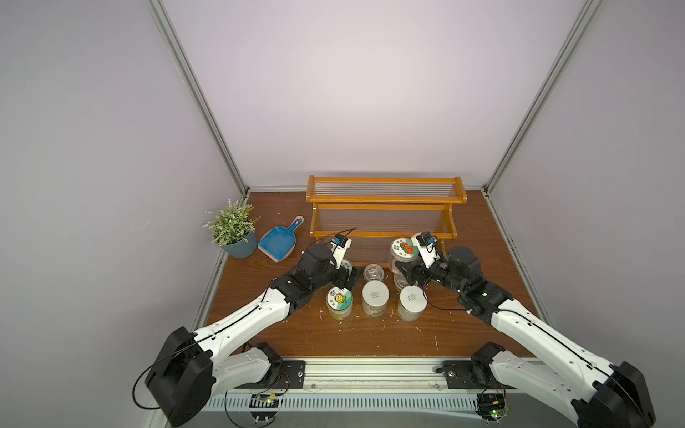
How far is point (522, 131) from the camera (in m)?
0.998
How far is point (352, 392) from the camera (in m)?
0.729
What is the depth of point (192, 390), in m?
0.397
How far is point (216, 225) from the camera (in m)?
0.892
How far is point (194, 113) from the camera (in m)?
0.932
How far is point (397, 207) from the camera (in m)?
0.975
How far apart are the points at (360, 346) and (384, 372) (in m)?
0.097
